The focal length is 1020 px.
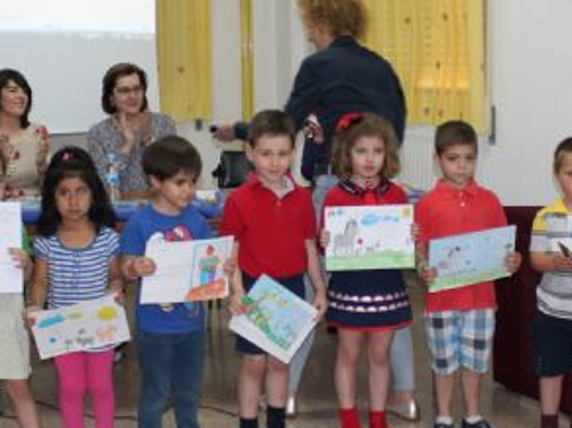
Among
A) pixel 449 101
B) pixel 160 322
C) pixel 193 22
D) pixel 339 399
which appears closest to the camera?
pixel 160 322

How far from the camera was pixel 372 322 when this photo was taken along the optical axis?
3.43 meters

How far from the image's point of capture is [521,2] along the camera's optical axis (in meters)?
5.04

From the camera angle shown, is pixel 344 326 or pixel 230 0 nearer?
pixel 344 326

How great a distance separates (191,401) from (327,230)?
707 millimetres

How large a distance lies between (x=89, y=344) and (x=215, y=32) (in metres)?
3.93

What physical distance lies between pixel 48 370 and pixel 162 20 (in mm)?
2662

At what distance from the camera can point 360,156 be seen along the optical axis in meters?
3.40

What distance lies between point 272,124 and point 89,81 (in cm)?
260

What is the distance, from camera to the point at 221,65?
22.4 ft

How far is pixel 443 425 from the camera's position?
3591mm

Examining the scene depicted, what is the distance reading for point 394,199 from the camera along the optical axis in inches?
136

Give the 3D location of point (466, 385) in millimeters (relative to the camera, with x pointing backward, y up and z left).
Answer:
(-3602, -603, -633)

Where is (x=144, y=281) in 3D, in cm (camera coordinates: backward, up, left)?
(-306, -20, 43)

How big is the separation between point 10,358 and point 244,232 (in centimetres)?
85

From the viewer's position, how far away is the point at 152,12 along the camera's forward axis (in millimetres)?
5674

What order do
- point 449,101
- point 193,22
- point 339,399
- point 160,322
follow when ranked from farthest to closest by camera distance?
point 193,22 > point 449,101 > point 339,399 > point 160,322

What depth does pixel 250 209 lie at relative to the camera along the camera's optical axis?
3376 mm

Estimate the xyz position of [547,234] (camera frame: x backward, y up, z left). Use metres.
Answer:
(-3.45, -0.07, -0.87)

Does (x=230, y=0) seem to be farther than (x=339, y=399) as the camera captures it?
Yes

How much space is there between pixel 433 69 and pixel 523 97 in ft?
2.20

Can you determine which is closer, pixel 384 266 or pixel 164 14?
pixel 384 266

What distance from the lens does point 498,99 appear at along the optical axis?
526 cm
